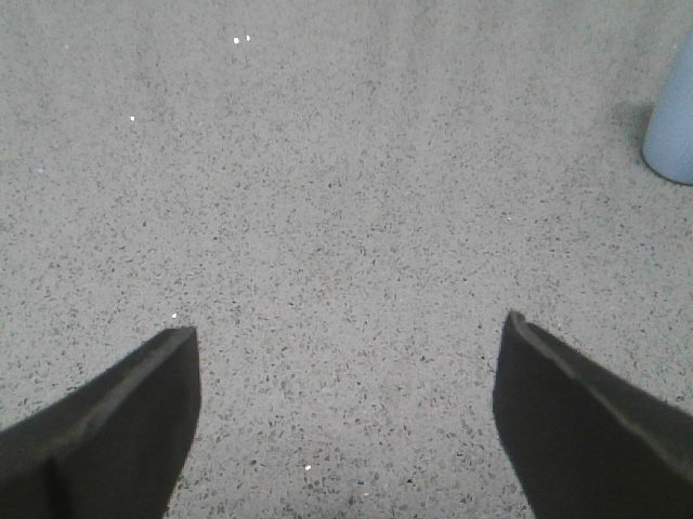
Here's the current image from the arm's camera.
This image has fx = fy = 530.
Input: From where this photo was taken, how far away is the surface at (48,278)?
Options: 8.1 inches | 30.7 inches | 12.7 inches | 19.7 inches
Output: 12.7 inches
Input: I want to know how far the surface at (397,210) is from the camera.
Options: 25.0 inches | 14.4 inches
Output: 14.4 inches
Input: Let me check the distance from the surface at (497,48) to the surface at (302,226).
Options: 18.1 inches | 29.6 inches | 11.1 inches | 6.8 inches
Output: 11.1 inches
Input: Next: the surface at (103,402) or the surface at (422,82), which is closer to the camera?
Options: the surface at (422,82) | the surface at (103,402)
Output: the surface at (103,402)
Input: From the camera, how far is the surface at (302,226)?
Options: 6.4 inches | 13.9 inches
Output: 13.9 inches
Input: How far is the surface at (432,289) from me, looking through this camera?
Options: 25.8 inches | 12.8 inches
Output: 12.8 inches
Input: Where along the depth axis is the surface at (497,48), counting from the camera?
Options: 38.1 inches | 19.7 inches
Output: 19.7 inches
